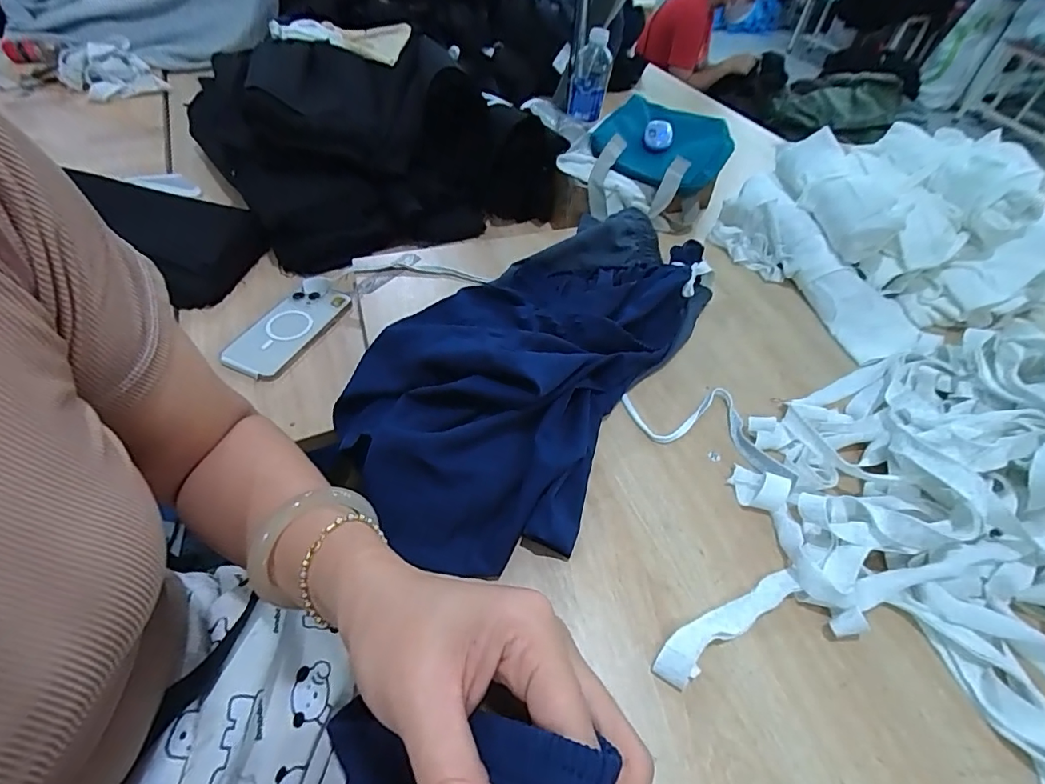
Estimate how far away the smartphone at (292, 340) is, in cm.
60.3
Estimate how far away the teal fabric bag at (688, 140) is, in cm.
74.5
